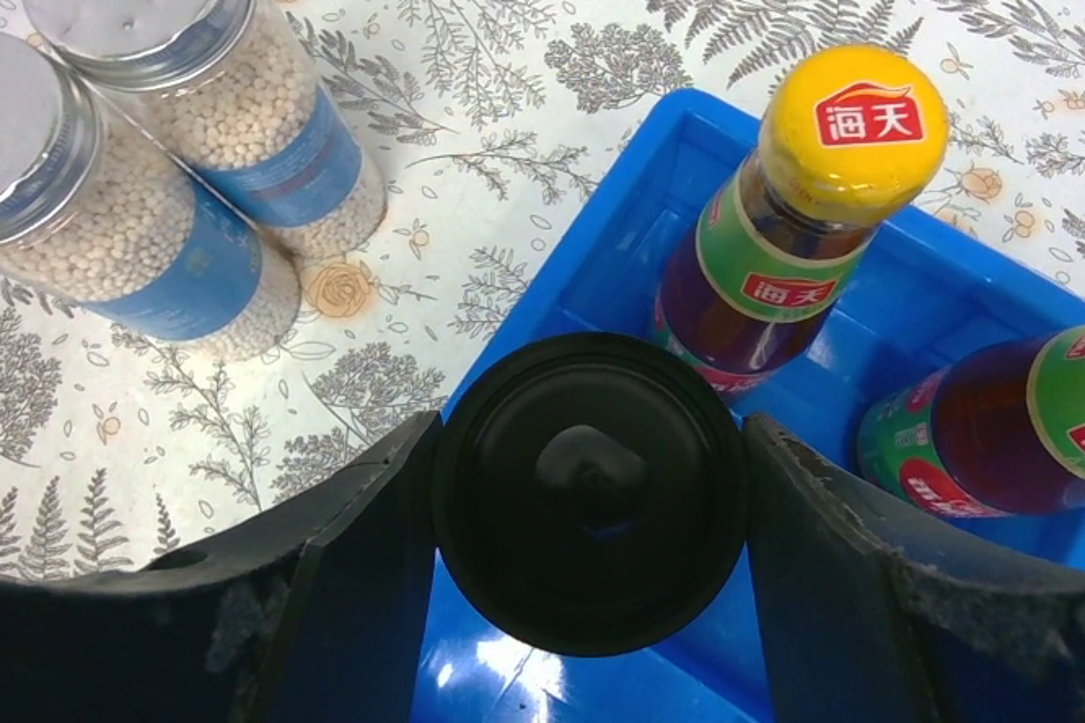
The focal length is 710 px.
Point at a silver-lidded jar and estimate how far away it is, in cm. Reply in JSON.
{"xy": [155, 15], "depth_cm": 18.6}
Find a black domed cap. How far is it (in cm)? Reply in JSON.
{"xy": [587, 486], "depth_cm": 12.4}
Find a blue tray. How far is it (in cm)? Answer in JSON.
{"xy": [942, 298], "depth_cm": 26.0}
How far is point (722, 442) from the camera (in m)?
0.133
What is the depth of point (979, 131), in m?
0.345
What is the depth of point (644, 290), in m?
0.317
